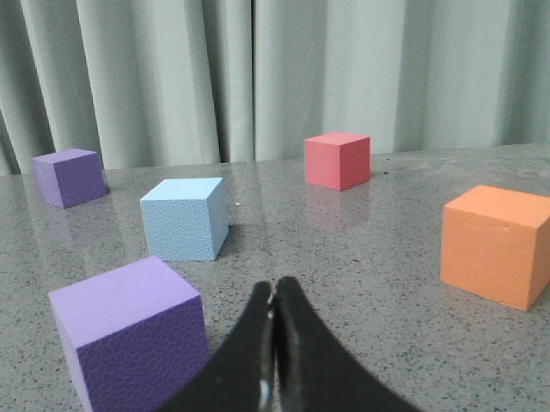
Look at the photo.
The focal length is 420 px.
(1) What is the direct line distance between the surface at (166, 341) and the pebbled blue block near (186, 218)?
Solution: 170 millimeters
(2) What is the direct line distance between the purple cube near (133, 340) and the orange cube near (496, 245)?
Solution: 231 millimeters
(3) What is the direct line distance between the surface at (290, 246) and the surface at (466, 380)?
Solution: 195 millimeters
